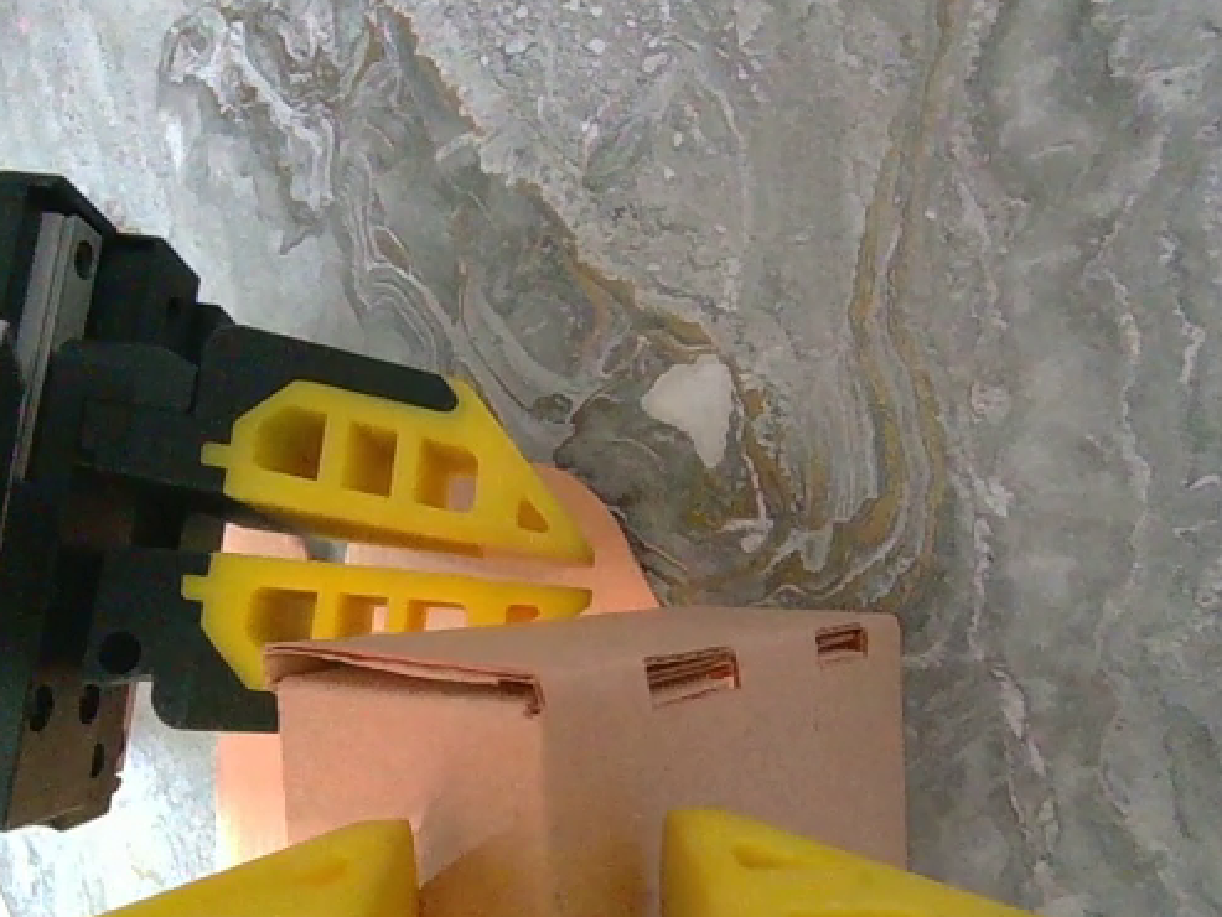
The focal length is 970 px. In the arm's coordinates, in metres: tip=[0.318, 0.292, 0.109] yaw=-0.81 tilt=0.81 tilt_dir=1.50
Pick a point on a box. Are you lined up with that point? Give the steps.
Box: at (729, 739)
Spot straight below the gripper: (542, 860)
Offset right in the image ~ 0.008 m
Offset up in the image ~ 0.009 m
Image right, in the arm's axes = (cos(yaw), sin(yaw)) = (cos(-0.81), sin(-0.81)) = (0.689, -0.724)
Image up, in the arm's axes = (-sin(yaw), cos(yaw)) = (0.724, 0.689)
Move = offset right * image right + offset up * image up = 0.008 * (0.689, -0.724) + 0.009 * (0.724, 0.689) = (0.012, 0.000) m
Goal = tip + move = (0.318, 0.292) + (0.012, 0.000) = (0.330, 0.292) m
Length of the move = sqrt(0.012**2 + 0.000**2) = 0.012 m
Lined up (within 0.02 m)? 0.012 < 0.02, so yes
